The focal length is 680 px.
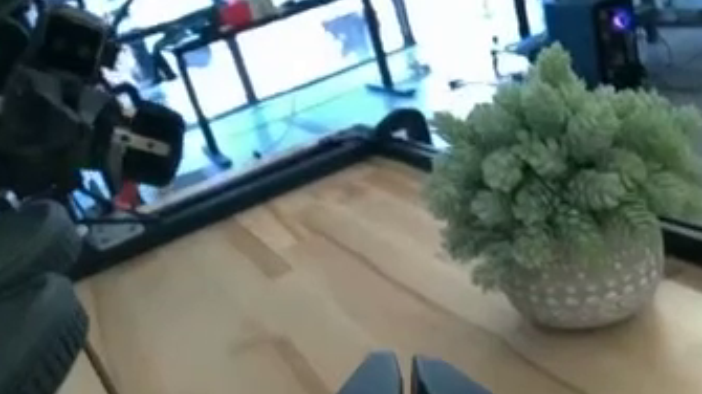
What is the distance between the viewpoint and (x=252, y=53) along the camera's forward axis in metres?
4.275

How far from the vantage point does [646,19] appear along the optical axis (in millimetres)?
3791

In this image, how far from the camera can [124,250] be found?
725 mm

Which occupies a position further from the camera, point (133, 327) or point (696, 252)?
point (133, 327)

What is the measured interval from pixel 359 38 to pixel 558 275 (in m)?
4.259

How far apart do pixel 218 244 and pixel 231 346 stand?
0.720ft

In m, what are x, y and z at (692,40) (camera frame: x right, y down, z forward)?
(1.924, -0.871, 3.905)

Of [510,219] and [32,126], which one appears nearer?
[510,219]

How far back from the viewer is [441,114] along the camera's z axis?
1.334 ft

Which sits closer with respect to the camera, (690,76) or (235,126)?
(690,76)

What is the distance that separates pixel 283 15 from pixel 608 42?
1.876m

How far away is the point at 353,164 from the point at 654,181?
499mm

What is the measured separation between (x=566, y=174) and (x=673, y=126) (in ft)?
0.217

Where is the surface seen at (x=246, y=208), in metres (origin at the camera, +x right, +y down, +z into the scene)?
(-0.118, 0.014, 0.774)

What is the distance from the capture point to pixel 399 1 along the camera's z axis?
4495 millimetres

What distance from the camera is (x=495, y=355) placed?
389mm

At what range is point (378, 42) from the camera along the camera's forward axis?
4.504 metres

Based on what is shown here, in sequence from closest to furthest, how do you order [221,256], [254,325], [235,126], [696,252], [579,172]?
[579,172]
[696,252]
[254,325]
[221,256]
[235,126]

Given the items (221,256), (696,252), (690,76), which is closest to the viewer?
(696,252)

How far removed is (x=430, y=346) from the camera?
0.414 meters

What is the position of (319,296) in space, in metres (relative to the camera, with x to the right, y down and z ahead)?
(-0.024, 0.077, 0.519)

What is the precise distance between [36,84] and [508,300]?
0.346 m

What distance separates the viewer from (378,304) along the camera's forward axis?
0.480 meters
